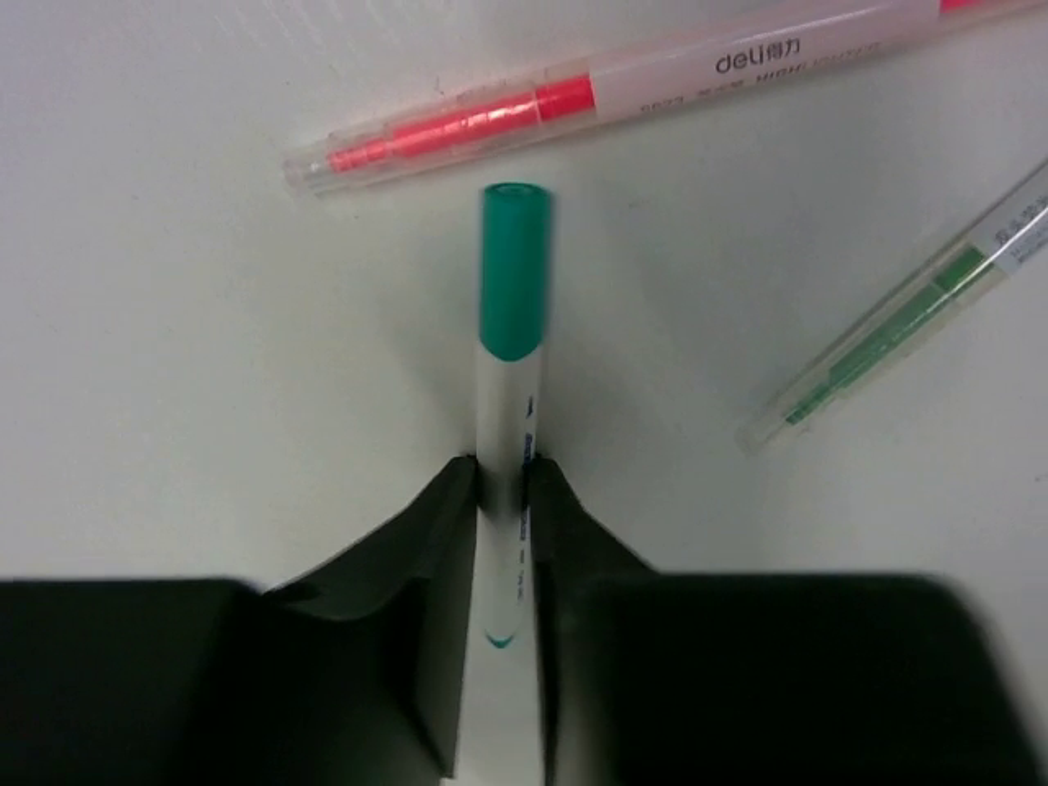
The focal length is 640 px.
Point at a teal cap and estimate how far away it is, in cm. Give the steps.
Location: (511, 328)
Edge pixels: (513, 361), (517, 184)
Apparent size = √((517 - 513)² + (361 - 184)²) = 177 px
True size ≈ 3.2 cm
Depth = focal length × true size / apparent size = 640 × 3.2 / 177 = 11.6 cm
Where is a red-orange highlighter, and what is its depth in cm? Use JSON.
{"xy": [492, 123], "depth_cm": 10.4}
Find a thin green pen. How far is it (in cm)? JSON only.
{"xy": [893, 344], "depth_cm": 12.4}
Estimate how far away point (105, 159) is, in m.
0.113
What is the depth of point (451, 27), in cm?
9.8
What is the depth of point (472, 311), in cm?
12.6
